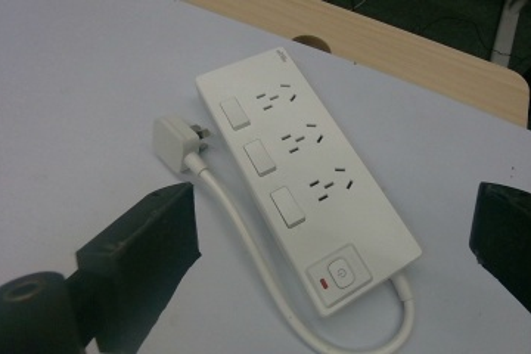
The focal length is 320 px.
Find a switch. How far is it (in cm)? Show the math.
Pixel: (294, 217)
Edge pixels: (277, 189), (297, 223)
Apparent size = √((297 - 277)² + (223 - 189)²) = 39 px
True size ≈ 2.9 cm
Distance from the camera = focal length × true size / apparent size = 320 × 2.9 / 39 = 23.8 cm
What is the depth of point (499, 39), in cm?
123.0
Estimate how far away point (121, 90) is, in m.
0.283
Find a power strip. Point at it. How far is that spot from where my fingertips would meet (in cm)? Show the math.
Where the fingertips would meet: at (328, 201), depth ≈ 11.2 cm
Power strip: at (339, 230), depth ≈ 22.5 cm
Forward = object depth - fingertip depth = 22.5 - 11.2 = 11.3 cm
Right of the fingertips ≈ 1.7 cm
Down from the fingertips ≈ 2.9 cm
Distance = √(forward² + right² + down²) = √(11.3² + 1.7² + 2.9²) = 11.8 cm
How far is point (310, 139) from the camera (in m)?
0.252
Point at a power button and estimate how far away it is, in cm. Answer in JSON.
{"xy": [339, 269], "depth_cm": 21.2}
